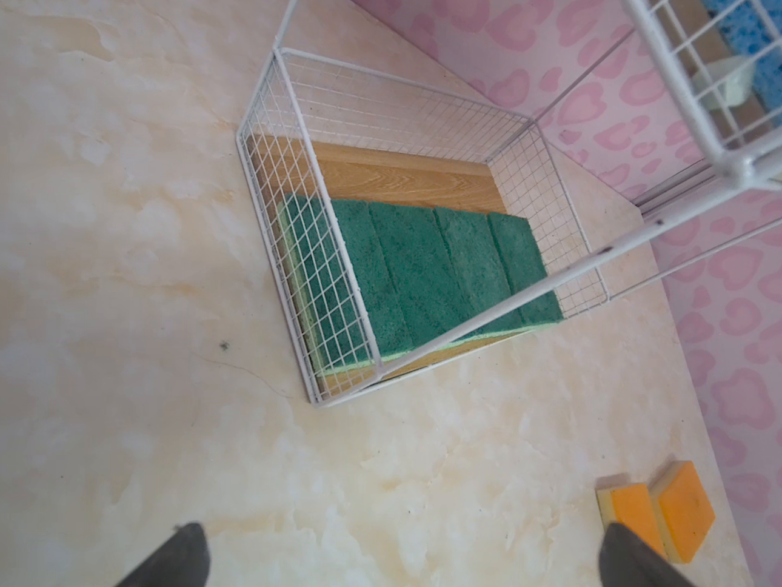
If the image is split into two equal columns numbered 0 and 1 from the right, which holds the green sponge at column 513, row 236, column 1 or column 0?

column 0

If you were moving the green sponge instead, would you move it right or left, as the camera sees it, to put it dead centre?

left

